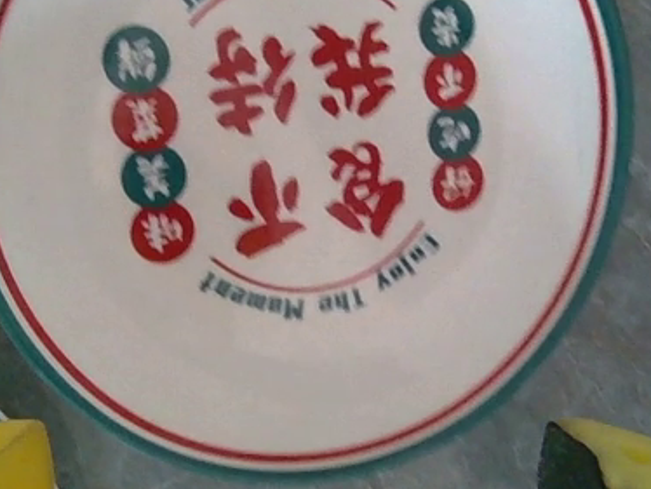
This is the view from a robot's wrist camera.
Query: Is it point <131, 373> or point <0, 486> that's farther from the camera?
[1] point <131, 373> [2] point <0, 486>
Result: 1
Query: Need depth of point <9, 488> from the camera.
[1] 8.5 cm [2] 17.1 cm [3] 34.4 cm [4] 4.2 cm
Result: 1
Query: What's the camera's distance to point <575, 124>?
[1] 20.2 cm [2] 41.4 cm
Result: 1
